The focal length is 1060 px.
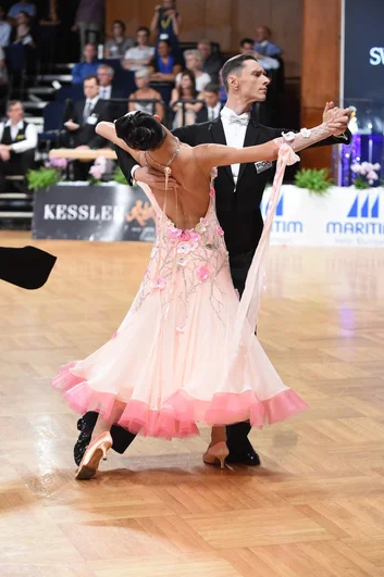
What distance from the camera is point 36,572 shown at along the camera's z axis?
9.49 ft

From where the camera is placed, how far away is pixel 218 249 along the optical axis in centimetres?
386

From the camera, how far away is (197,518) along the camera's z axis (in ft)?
10.9

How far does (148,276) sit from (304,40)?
9.04 meters

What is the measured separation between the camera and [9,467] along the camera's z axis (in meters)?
3.86

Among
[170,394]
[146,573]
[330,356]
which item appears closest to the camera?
[146,573]

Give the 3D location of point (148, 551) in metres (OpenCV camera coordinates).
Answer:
(-0.13, 0.76, 3.05)

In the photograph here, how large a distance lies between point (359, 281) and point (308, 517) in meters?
5.22

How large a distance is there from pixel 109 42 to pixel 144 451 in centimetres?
1071

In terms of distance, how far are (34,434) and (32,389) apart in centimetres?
75

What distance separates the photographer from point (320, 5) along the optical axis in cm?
1219

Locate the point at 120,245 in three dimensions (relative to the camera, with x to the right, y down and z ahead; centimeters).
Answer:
(-73, -44, 1074)

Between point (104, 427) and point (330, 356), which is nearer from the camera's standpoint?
point (104, 427)

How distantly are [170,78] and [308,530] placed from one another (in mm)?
10310

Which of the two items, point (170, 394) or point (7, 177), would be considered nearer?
point (170, 394)

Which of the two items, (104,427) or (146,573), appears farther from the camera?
(104,427)

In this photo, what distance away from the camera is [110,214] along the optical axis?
36.4ft

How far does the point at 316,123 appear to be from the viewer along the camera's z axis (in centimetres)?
1231

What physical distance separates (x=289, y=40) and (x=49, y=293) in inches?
342

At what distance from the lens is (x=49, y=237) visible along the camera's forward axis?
1111cm

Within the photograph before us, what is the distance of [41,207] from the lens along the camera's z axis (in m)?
11.2

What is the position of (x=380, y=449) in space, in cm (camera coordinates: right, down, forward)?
(73, 62, 410)

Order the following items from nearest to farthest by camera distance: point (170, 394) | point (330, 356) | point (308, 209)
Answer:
1. point (170, 394)
2. point (330, 356)
3. point (308, 209)
